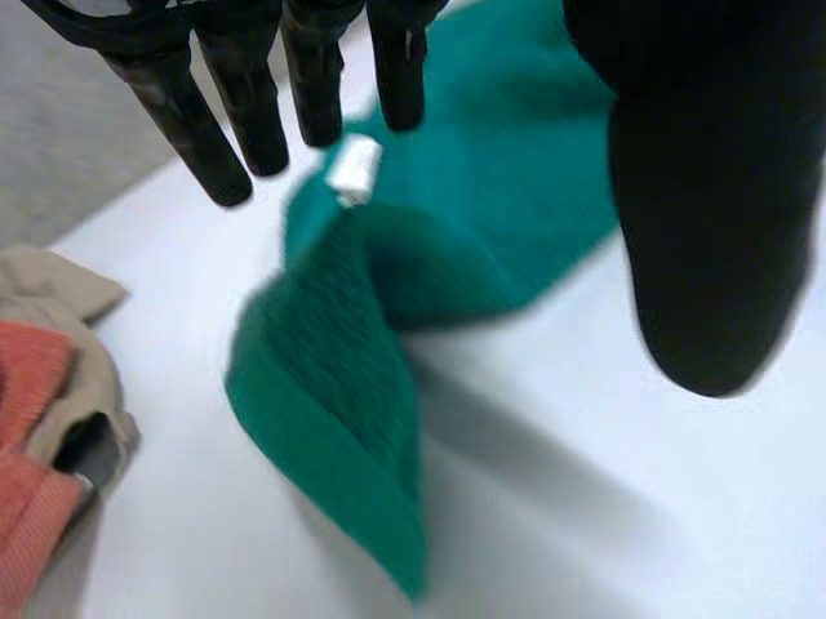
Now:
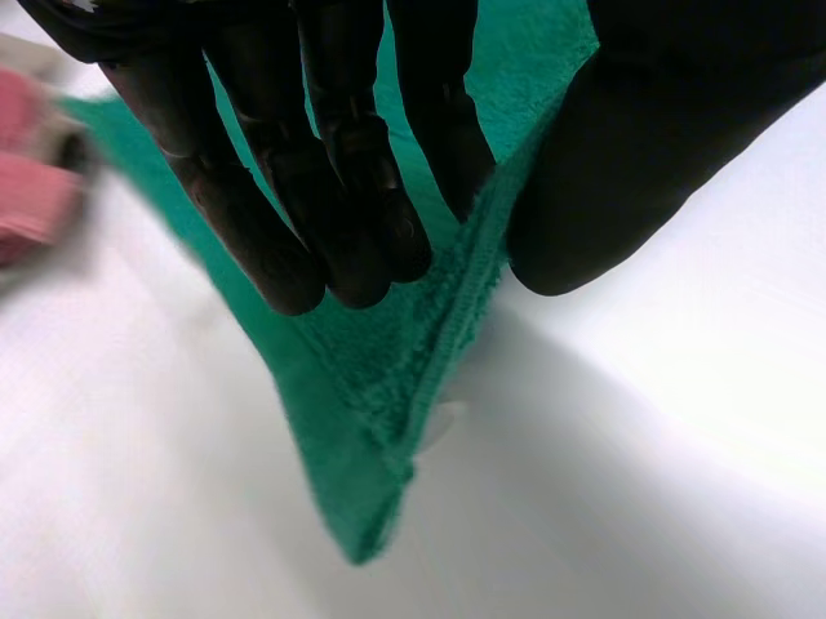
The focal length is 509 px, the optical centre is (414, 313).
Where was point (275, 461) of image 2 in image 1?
out of view
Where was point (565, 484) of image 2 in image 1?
out of view
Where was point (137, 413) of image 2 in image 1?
out of view
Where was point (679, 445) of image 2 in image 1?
out of view
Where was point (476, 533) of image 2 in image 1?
out of view
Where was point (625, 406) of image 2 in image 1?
out of view
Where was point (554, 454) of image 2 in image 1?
out of view
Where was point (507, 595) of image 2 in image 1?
out of view
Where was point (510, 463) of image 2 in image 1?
out of view
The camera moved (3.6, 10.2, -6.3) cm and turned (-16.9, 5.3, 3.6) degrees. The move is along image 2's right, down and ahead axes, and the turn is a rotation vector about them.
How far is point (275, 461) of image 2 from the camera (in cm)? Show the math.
In image 1: out of view, so can't triangulate
Depth ≈ 23.0 cm
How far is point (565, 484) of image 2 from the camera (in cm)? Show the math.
In image 1: out of view, so can't triangulate
Depth ≈ 20.0 cm
